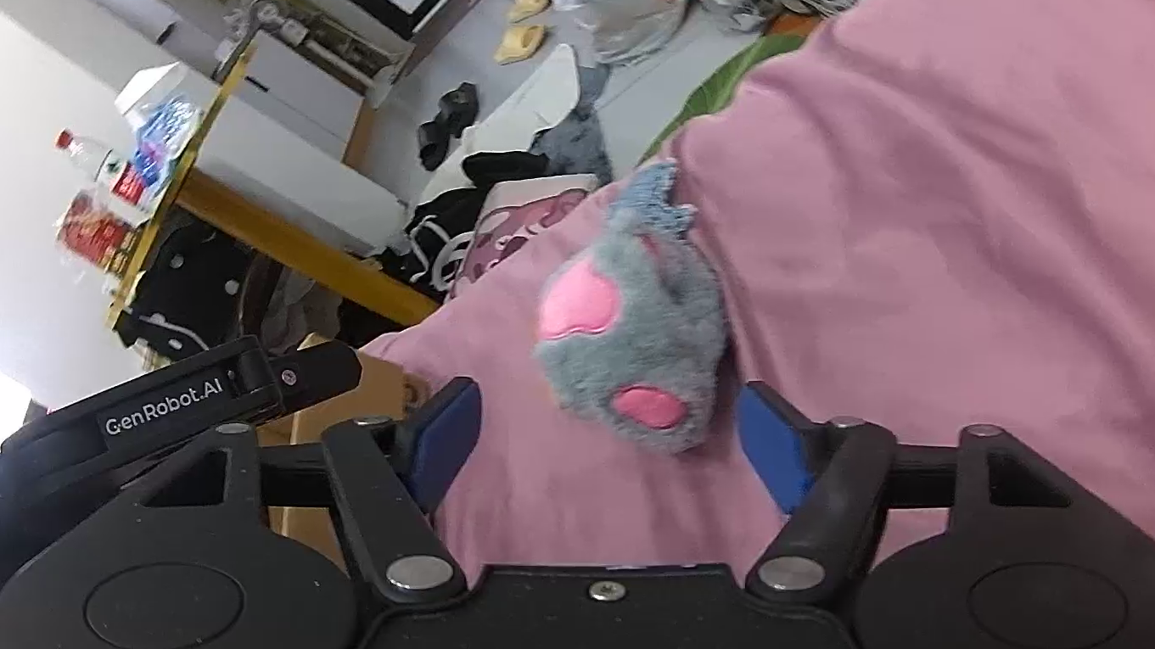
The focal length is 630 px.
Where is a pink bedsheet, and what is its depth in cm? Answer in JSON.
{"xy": [996, 201], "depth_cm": 18.9}
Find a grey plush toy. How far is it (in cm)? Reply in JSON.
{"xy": [629, 323], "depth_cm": 23.5}
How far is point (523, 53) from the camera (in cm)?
176.7
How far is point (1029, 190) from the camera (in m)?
0.18
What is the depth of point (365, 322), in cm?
134.5
